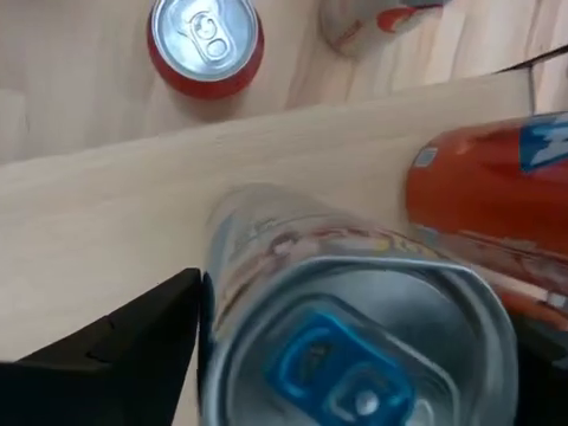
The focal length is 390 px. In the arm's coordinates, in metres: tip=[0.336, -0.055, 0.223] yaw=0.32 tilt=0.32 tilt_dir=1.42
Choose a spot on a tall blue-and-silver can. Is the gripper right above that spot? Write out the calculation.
Tall blue-and-silver can: pixel (349, 326)
Going straight down, the gripper lands at: (305, 280)
Gap right in the image: about -0.005 m (measured in the arm's xy plane; from this camera angle, the point appears right of the landing spot)
Gap up in the image: about 0.005 m (measured in the arm's xy plane; from this camera angle, the point appears below the landing spot)
Image right, in the arm's axes = (cos(yaw), sin(yaw)) = (cos(0.32), sin(0.32)) = (0.949, 0.315)
Image up, in the arm's axes = (-sin(yaw), cos(yaw)) = (-0.315, 0.949)
Move = gap right * image right + gap up * image up = -0.005 * (0.949, 0.315) + 0.005 * (-0.315, 0.949) = (-0.006, 0.003) m
Goal = tip + move = (0.336, -0.055) + (-0.006, 0.003) = (0.330, -0.052) m
Distance to move = sqrt((-0.006)^2 + 0.003^2) = 0.007 m
Lined up (within 0.02 m)? 0.007 < 0.02, so yes
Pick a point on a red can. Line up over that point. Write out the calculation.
Red can: pixel (533, 178)
Going straight down, the gripper lands at: (305, 280)
Gap right in the image: about 0.071 m
Gap up in the image: about 0.029 m
Image right, in the arm's axes = (cos(yaw), sin(yaw)) = (cos(0.32), sin(0.32)) = (0.949, 0.315)
Image up, in the arm's axes = (-sin(yaw), cos(yaw)) = (-0.315, 0.949)
Move = gap right * image right + gap up * image up = 0.071 * (0.949, 0.315) + 0.029 * (-0.315, 0.949) = (0.058, 0.050) m
Goal = tip + move = (0.336, -0.055) + (0.058, 0.050) = (0.394, -0.005) m
Distance to move = sqrt(0.058^2 + 0.050^2) = 0.077 m
Lined up before the move (within 0.02 m)? 0.077 >= 0.02, so no
